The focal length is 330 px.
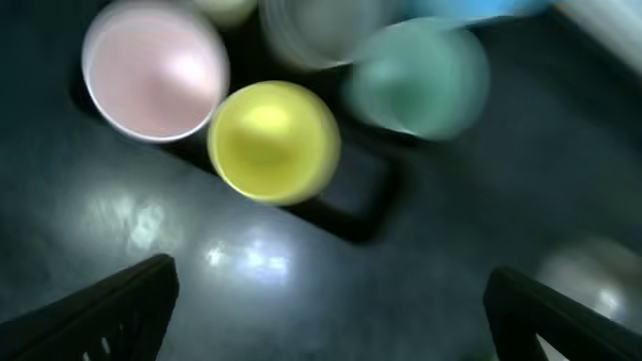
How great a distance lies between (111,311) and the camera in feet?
0.251

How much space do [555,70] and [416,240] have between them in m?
0.214

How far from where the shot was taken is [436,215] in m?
0.321

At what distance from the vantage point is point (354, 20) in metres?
0.274

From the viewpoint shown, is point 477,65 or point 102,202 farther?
point 477,65

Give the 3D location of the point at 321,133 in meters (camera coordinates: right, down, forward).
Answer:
(0.005, -0.029, 0.199)

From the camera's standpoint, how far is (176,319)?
285 millimetres

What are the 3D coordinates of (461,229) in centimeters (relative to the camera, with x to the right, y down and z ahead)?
(15.1, 4.9, 33.0)

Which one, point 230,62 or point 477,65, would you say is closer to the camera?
point 230,62

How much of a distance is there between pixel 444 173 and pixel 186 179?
0.780 ft

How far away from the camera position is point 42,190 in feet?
0.816

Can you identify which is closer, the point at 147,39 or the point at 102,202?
the point at 147,39

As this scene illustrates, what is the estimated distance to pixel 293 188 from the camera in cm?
20.6

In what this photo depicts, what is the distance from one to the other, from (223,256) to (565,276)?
0.381m

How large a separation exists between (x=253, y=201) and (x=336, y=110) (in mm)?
107

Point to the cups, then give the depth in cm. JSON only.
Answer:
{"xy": [273, 141], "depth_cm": 20.4}

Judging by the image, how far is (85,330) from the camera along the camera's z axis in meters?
0.067

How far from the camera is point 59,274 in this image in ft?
0.853
